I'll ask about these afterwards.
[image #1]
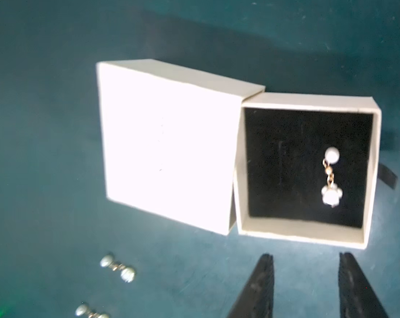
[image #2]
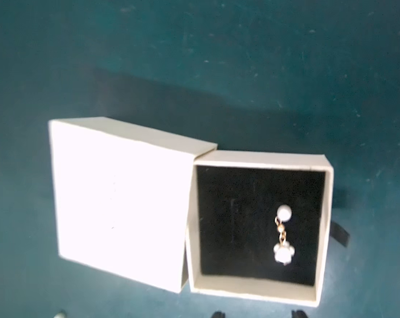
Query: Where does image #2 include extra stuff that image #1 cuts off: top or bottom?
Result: top
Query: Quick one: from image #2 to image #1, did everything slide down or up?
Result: up
